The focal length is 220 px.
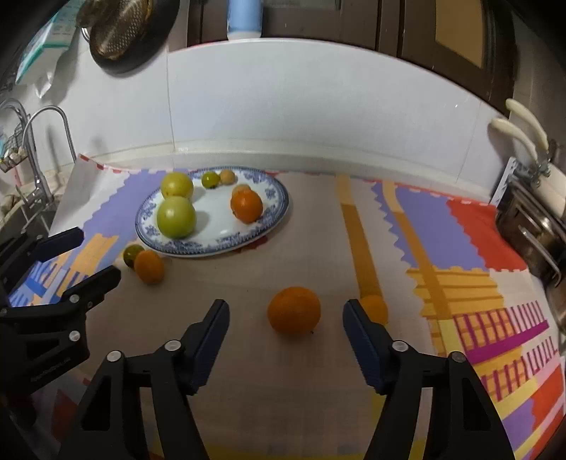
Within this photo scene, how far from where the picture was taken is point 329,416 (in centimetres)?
11.7

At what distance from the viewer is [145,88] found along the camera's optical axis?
0.268 metres

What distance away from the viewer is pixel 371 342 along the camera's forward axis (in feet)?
0.251

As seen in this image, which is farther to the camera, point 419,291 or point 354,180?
point 354,180

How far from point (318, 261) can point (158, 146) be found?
0.386 meters

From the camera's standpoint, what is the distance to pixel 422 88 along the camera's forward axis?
0.244 meters

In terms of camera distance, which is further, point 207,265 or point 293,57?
point 293,57

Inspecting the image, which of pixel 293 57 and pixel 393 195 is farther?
pixel 393 195

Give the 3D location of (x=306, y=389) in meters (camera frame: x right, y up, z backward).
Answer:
(0.015, -0.106, -0.133)

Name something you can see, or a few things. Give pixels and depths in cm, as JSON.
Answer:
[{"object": "smaller orange", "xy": [149, 267], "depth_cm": 17.9}, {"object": "colourful mat", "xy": [442, 248], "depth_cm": 25.8}, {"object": "yellow-green apple", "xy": [176, 185], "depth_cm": 26.5}, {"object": "small green fruit", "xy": [132, 255], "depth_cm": 18.9}, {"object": "blue-patterned plate", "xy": [272, 212], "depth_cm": 27.0}, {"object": "loose orange", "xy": [294, 310], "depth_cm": 14.8}]

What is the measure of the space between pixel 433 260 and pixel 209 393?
0.289 meters

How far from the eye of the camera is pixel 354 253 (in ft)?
0.794

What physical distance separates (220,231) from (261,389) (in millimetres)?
180

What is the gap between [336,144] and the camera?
343 mm

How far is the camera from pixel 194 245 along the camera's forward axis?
0.223 meters

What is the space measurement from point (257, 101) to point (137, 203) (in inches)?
10.20

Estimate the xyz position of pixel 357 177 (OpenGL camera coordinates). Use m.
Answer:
(0.127, 0.118, -0.364)

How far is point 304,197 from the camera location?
0.320 metres
